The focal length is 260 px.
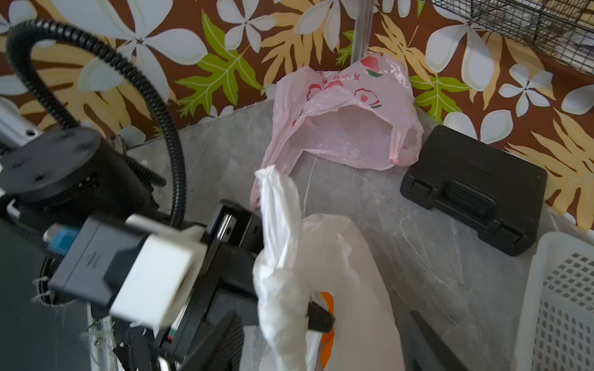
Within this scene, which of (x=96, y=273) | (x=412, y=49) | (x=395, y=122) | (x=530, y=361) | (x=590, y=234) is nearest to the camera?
(x=96, y=273)

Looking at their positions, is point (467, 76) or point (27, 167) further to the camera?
point (467, 76)

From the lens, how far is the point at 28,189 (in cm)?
16.7

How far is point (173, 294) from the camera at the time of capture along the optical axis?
0.114m

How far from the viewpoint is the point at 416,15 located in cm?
63.8

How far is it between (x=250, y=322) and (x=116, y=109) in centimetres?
64.4

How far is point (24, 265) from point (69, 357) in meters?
0.190

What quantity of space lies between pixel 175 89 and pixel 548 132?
32.68 inches

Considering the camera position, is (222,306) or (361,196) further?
(361,196)

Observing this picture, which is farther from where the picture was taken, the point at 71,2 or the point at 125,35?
the point at 125,35

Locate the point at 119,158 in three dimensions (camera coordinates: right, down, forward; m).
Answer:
(-0.121, -0.018, 0.194)

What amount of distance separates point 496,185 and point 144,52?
2.482 ft

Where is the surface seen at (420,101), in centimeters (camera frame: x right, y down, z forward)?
(36.5, -23.0, 73.5)

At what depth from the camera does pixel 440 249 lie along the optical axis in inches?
18.33

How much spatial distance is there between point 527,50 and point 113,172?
67.1 cm

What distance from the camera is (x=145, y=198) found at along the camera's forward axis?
0.706 feet

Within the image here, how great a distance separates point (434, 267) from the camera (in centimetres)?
44.8

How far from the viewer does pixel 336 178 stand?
0.577 metres

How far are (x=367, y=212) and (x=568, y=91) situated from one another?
16.44 inches

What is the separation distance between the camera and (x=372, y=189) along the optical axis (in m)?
0.554

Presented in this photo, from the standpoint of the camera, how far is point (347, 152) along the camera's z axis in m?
0.606

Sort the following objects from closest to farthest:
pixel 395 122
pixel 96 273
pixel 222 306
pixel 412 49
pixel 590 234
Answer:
pixel 96 273 < pixel 222 306 < pixel 395 122 < pixel 590 234 < pixel 412 49

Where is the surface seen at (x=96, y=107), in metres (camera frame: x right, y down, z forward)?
(-0.434, -0.160, 0.614)
